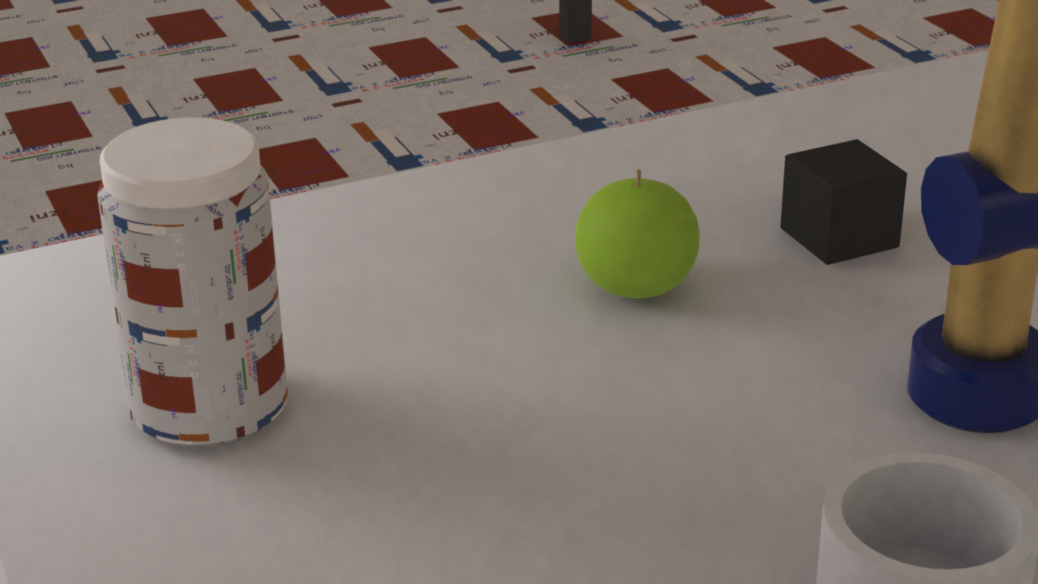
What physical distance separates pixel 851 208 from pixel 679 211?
11.4 cm

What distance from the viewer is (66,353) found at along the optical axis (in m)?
0.987

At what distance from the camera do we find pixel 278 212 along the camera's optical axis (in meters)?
1.130

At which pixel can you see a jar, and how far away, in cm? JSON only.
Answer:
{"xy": [194, 280], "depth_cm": 85.2}

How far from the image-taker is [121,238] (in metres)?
0.850

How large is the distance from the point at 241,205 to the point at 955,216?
34.3cm

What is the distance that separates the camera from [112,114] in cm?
277.6

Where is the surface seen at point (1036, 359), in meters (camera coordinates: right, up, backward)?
(0.260, -0.034, -0.903)

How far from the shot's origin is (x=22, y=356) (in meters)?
0.984

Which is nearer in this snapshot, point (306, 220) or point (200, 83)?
point (306, 220)

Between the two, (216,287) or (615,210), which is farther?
(615,210)

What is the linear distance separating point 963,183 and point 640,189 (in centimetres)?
20.8

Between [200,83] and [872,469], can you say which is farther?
[200,83]

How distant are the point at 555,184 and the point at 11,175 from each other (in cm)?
162.5

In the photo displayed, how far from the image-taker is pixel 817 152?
3.532 ft

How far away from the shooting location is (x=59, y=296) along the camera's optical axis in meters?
1.041

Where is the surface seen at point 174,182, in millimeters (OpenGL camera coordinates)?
(-159, 51, -831)

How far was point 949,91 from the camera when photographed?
4.202 ft
